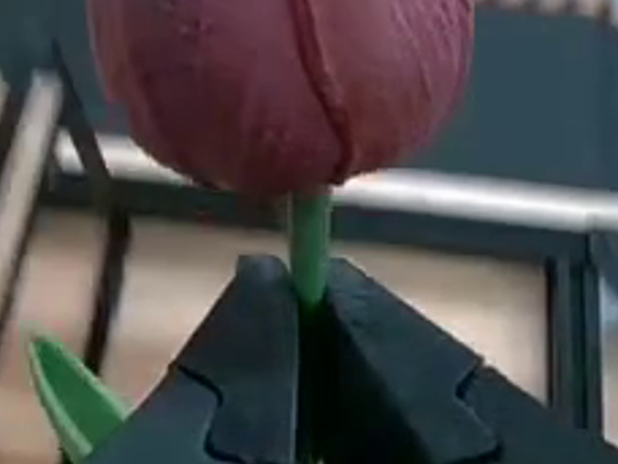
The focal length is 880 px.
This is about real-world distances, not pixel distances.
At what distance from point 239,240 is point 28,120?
0.544ft

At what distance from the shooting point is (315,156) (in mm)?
77

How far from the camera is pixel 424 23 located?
7.7 centimetres

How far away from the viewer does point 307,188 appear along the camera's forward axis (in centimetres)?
8.1

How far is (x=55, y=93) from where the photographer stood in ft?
1.02

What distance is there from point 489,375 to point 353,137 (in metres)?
0.02

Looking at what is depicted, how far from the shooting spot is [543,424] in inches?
2.67

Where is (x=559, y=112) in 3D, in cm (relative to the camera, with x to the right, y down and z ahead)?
(14.1, -6.9, 50.6)

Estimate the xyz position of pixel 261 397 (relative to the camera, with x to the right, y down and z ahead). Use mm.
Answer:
(-4, 13, 71)

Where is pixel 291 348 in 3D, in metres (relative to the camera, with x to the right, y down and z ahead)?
(-0.002, 0.010, 0.080)

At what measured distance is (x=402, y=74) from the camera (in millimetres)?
76

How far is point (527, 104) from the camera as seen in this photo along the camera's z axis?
1.656 ft

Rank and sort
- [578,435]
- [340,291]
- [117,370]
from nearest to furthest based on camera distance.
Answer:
[578,435]
[340,291]
[117,370]

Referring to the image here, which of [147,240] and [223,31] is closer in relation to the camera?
[223,31]

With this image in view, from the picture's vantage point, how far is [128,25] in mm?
72

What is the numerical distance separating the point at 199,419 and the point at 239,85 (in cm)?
2.7

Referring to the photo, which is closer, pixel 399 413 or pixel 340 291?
pixel 399 413

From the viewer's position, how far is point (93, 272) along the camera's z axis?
442 mm

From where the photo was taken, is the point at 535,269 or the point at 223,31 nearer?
the point at 223,31

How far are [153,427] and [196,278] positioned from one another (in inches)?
14.97

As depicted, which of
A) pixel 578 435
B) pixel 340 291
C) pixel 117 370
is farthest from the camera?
pixel 117 370

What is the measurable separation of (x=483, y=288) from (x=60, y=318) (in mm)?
209
